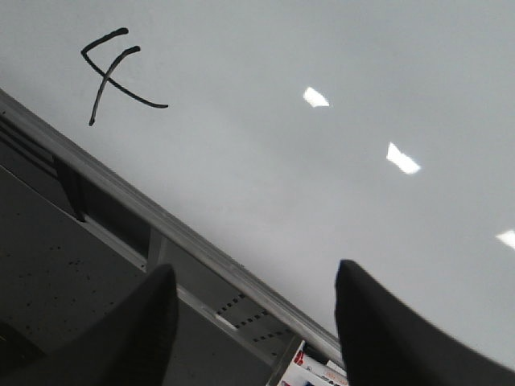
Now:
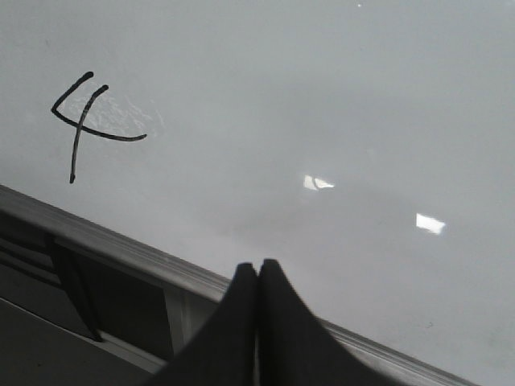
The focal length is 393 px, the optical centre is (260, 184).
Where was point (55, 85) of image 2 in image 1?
[88, 29]
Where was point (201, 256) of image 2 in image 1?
[194, 220]
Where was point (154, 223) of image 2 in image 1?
[159, 182]
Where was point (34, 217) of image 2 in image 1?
[51, 146]
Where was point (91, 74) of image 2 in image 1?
[125, 31]
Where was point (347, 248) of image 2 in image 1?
[314, 250]
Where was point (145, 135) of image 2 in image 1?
[166, 105]
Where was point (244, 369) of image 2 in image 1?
on the gripper
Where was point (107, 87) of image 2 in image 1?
[139, 49]
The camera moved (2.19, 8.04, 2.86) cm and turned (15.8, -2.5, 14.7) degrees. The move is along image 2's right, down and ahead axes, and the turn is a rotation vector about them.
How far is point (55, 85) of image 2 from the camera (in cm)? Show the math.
Same point in image 1: (88, 29)
Lens distortion: small
With the camera's turn undone = (88, 29) rotated by (-15.8, 2.5, -14.7) degrees = (98, 187)
Shift in y = 187 - 85 = 102 px
Pixels from centre = 187 - 184 = 3 px
Depth = (focal length · move down - pixels from centre · move ahead) / shift = (393 · 8.04 - 3 · 2.86) / 102 = (3159.72 - 8.58) / 102 = 3151.14 / 102 = 30.9 cm
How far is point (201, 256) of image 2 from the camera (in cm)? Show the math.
Same point in image 1: (194, 220)
Lens distortion: small
With the camera's turn undone = (194, 220) rotated by (-15.8, 2.5, -14.7) degrees = (234, 348)
Shift in y = 348 - 256 = 92 px
Pixels from centre = 348 - 184 = 164 px
Depth = (focal length · move down - pixels from centre · move ahead) / shift = (393 · 8.04 - 164 · 2.86) / 92 = (3159.72 - 469.04) / 92 = 2690.68 / 92 = 29.2 cm
